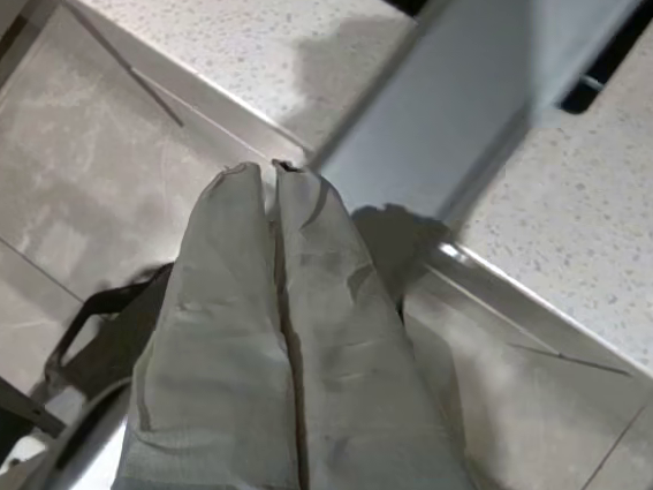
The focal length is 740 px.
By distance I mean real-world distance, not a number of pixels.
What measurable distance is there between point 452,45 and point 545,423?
1.148 metres

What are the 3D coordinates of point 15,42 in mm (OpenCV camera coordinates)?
(-564, -369, 1265)

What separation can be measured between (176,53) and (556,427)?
0.975m

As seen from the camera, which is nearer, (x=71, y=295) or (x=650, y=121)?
(x=650, y=121)

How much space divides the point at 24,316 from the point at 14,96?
40.3 centimetres

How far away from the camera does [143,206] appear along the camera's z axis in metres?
1.254

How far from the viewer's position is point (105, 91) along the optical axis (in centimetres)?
125.8

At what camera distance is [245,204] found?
111 mm

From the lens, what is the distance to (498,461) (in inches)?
48.55

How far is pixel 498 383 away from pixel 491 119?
1119 millimetres

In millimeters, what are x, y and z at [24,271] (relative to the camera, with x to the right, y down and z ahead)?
(-547, 49, 1275)

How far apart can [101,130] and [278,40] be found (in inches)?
35.17

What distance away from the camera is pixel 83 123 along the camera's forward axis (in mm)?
1263

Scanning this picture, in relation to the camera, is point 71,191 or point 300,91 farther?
point 71,191

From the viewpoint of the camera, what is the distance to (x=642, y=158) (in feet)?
1.429

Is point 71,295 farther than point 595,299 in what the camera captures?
Yes

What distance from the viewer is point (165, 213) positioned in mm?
1251

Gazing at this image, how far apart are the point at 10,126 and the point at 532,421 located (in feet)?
3.328

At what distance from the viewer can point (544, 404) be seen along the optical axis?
4.024 feet

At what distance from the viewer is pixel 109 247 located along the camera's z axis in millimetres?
1261

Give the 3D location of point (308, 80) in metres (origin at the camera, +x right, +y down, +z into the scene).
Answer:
(-0.013, -0.099, 0.446)
